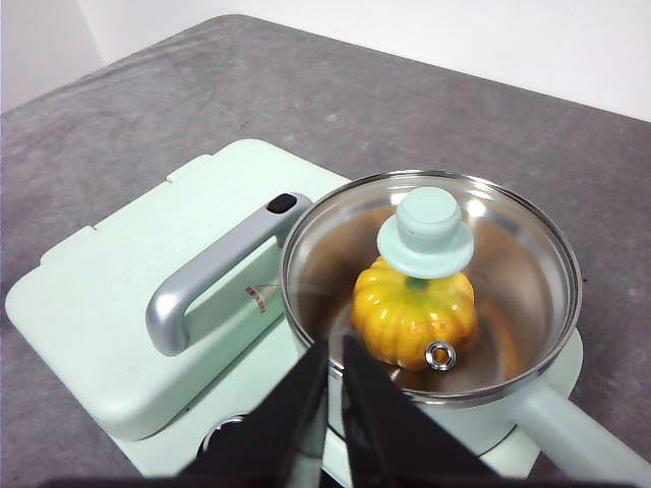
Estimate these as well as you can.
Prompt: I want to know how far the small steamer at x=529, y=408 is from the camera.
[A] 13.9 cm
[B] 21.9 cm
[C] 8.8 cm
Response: B

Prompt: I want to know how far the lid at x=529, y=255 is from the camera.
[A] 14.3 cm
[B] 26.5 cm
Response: B

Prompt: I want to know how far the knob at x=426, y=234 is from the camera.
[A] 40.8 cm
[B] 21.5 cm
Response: B

